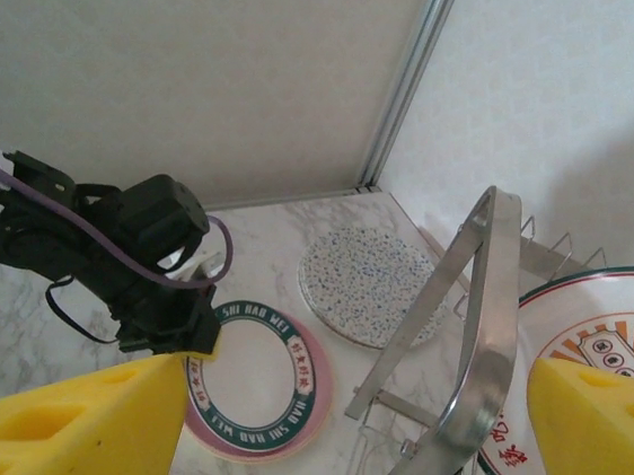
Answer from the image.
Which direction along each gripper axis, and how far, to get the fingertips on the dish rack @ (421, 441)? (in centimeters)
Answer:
Move the gripper 3.0 centimeters right, 11.4 centimeters down and 7.3 centimeters forward.
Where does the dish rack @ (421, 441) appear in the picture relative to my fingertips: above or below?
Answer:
The dish rack @ (421, 441) appears below the fingertips in the picture.
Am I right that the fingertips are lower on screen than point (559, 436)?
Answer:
No.
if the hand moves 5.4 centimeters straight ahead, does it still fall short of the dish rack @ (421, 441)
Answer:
Yes
